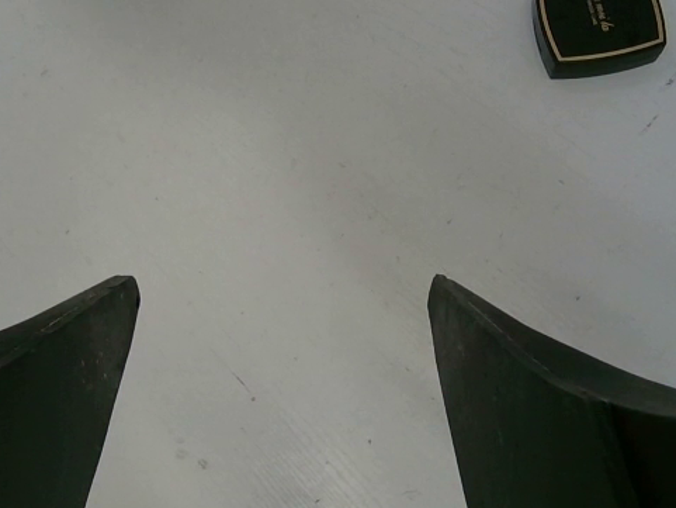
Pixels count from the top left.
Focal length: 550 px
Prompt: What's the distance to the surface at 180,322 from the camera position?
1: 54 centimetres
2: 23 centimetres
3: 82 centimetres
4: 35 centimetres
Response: 4

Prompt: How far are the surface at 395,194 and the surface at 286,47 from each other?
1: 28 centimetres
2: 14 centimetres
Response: 2

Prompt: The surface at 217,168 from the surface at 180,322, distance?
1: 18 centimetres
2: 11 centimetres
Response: 2

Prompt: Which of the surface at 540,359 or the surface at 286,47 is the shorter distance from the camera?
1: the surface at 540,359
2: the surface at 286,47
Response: 1

